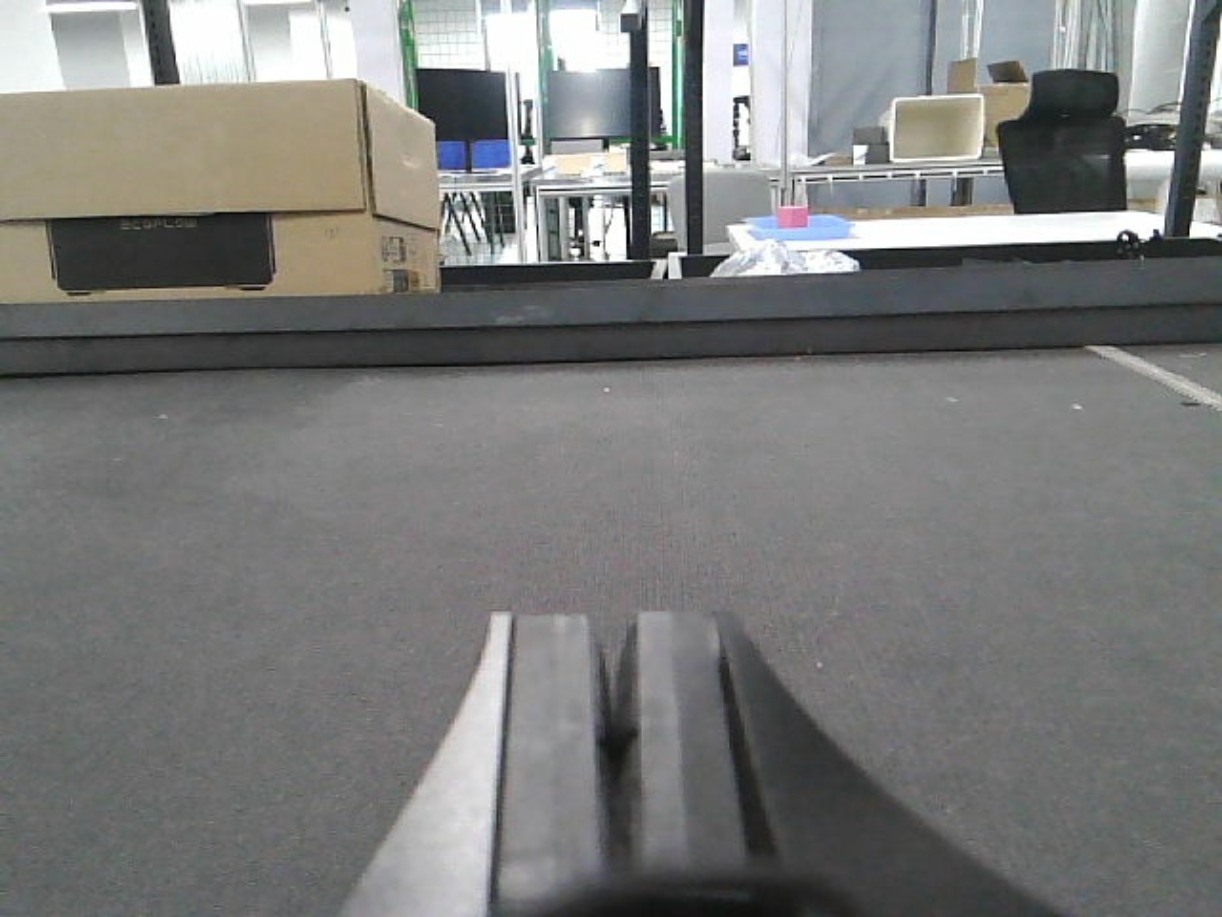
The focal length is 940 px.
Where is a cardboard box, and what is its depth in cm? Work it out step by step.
Pixel: (163, 191)
Endpoints: (215, 85), (220, 295)
Size in the image = √((220 − 215)² + (295 − 85)²) = 210 px
True size ≈ 21.5 cm
Depth = focal length × true size ÷ size in the image = 940 × 21.5 ÷ 210 = 96.2 cm
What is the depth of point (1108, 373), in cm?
88.4
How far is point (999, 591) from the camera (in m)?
0.494
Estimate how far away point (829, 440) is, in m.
0.740
